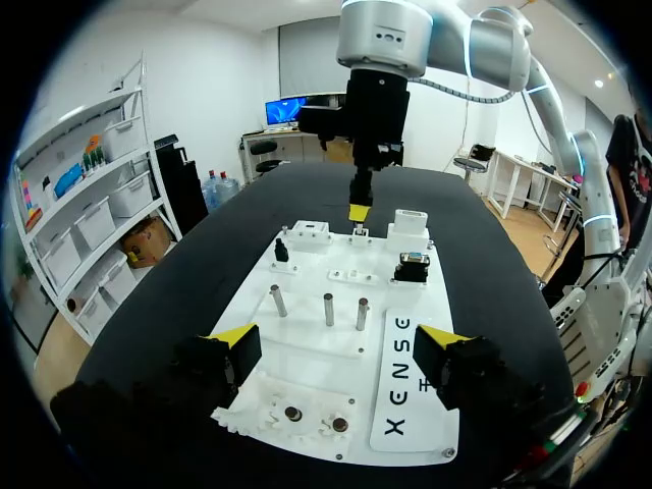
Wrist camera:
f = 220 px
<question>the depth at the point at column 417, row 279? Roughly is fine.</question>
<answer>24 cm</answer>
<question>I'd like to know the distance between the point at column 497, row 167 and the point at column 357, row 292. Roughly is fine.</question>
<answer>282 cm</answer>
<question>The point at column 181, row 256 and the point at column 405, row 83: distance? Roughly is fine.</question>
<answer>43 cm</answer>
